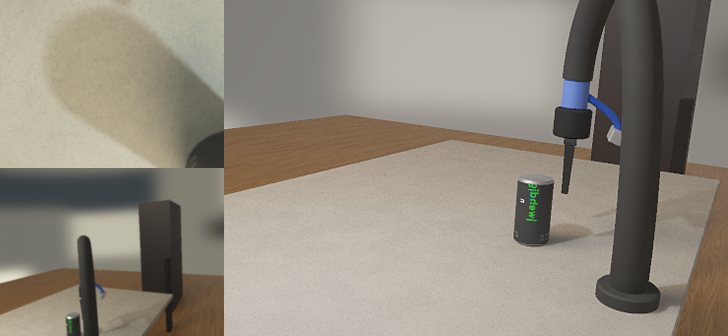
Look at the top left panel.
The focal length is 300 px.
the camera and the spot at pixel [92, 7] less than 30 centimeters apart?
a) Yes b) No
a
Am I right that the spot at pixel [75, 105] is closer to the camera than the spot at pixel [200, 23], or not?
a) No b) Yes
a
Could you estimate how far the spot at pixel [212, 144] is from the camera?
a) 11.3 centimeters b) 18.8 centimeters c) 6.8 centimeters d) 4.1 centimeters
b
Is the spot at pixel [99, 132] less than 40 centimeters away from where the picture was taken?
a) Yes b) No
a
Using depth, how far is the spot at pixel [92, 7] from the spot at pixel [212, 144]?
a) 2.9 centimeters b) 5.9 centimeters c) 11.7 centimeters d) 1.5 centimeters
c
